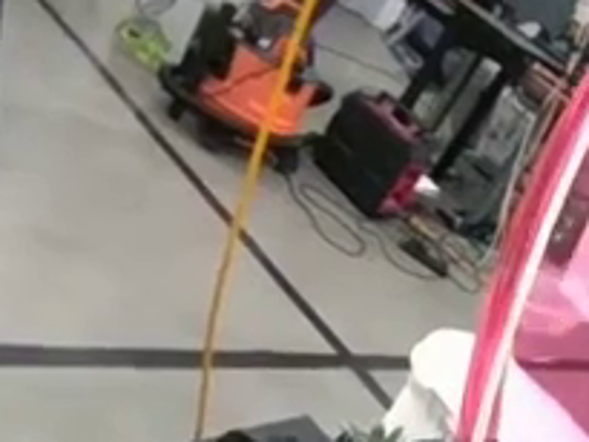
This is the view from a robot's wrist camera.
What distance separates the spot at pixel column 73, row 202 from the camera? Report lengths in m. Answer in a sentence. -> From the viewpoint of this photo, the spot at pixel column 73, row 202 is 2.85 m away.
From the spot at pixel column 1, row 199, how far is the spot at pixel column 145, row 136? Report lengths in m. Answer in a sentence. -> The spot at pixel column 1, row 199 and the spot at pixel column 145, row 136 are 0.98 m apart.
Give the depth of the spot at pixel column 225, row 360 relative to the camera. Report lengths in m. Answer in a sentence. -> The spot at pixel column 225, row 360 has a depth from the camera of 2.55 m.
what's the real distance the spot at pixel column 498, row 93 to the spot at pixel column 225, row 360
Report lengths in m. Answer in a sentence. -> The estimated distance from the spot at pixel column 225, row 360 to the spot at pixel column 498, row 93 is 2.24 m.
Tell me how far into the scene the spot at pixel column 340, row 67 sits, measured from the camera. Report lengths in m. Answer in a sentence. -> The spot at pixel column 340, row 67 appears at a camera distance of 4.41 m.
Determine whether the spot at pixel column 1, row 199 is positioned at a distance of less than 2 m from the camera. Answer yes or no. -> no
